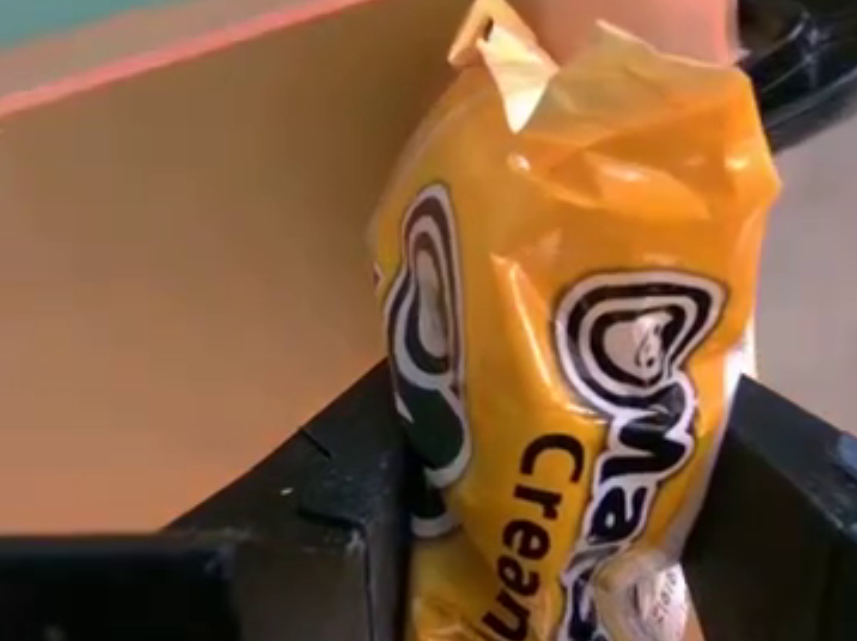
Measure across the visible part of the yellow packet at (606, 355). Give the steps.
Real span ≈ 3.3 cm
Opposite edges: (386, 355), (740, 355)
Apparent span = 740 − 386 = 354 px
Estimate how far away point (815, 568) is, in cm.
6.5
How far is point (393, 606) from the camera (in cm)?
7.1
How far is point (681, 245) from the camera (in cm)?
6.4
